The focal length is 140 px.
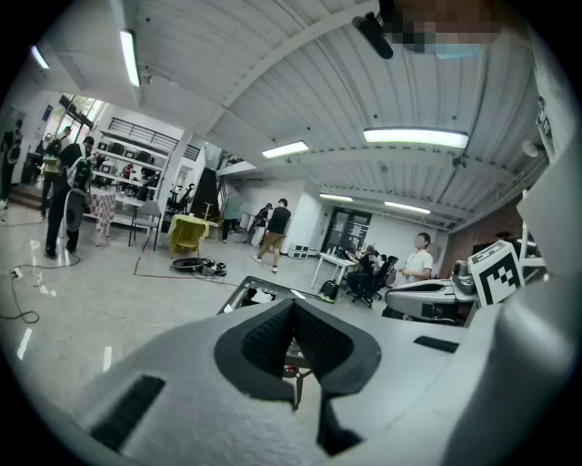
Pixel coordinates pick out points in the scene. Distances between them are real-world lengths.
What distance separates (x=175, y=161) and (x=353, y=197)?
5183 mm

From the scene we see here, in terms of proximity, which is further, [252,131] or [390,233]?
[390,233]

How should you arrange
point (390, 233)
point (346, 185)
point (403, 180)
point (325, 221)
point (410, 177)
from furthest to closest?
point (325, 221) > point (390, 233) > point (346, 185) > point (403, 180) > point (410, 177)

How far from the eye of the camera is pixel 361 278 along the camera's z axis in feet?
8.690

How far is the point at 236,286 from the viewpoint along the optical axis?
191.5 cm

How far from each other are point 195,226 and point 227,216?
1612mm

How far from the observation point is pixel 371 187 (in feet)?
11.670

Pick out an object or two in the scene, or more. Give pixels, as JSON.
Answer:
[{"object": "table", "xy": [231, 289]}]

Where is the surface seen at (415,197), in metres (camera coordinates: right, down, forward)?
(3.378, -0.970, 2.942)

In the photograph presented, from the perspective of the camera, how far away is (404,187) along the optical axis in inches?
110.41

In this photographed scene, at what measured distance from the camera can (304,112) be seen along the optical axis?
5.783 ft

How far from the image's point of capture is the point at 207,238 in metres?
3.530

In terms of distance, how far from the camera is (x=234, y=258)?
2899 millimetres

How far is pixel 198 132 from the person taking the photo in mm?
2615

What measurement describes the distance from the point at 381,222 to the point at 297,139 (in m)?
4.365

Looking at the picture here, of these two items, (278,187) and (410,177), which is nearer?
(410,177)

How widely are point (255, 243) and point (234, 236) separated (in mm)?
809

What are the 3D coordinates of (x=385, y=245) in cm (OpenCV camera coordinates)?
(357.2, 49.2, 464.2)
